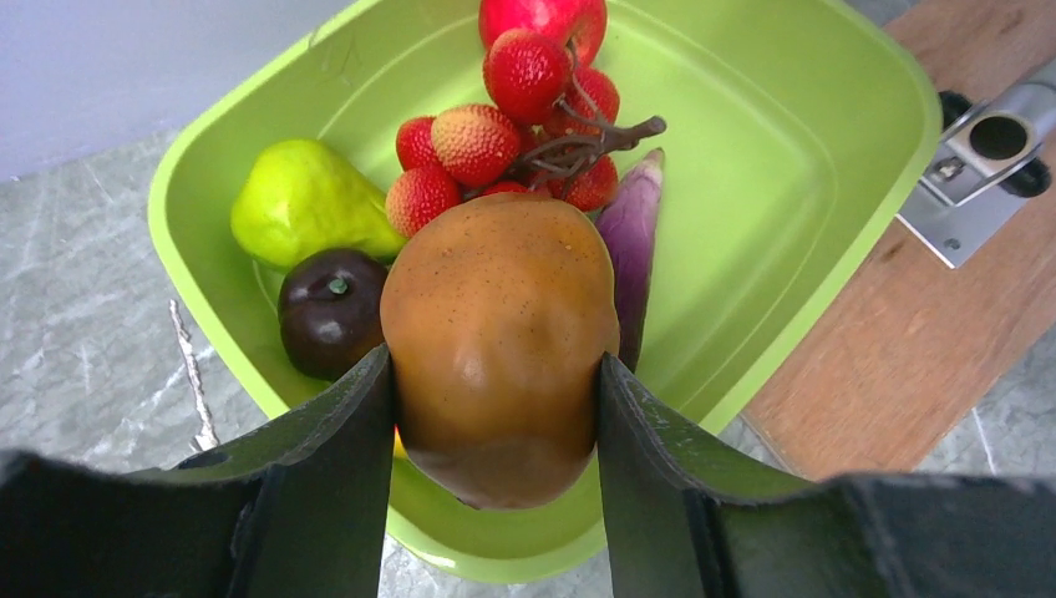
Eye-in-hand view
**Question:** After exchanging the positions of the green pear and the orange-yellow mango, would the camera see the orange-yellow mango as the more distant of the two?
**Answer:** yes

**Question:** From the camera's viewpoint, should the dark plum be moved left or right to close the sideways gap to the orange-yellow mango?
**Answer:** right

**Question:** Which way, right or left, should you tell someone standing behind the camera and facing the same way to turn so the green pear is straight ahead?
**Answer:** left

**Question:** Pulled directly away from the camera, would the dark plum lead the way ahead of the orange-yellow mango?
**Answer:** yes

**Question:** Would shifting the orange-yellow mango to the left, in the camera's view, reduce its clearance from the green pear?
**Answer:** yes

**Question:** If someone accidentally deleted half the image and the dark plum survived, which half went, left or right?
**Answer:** right

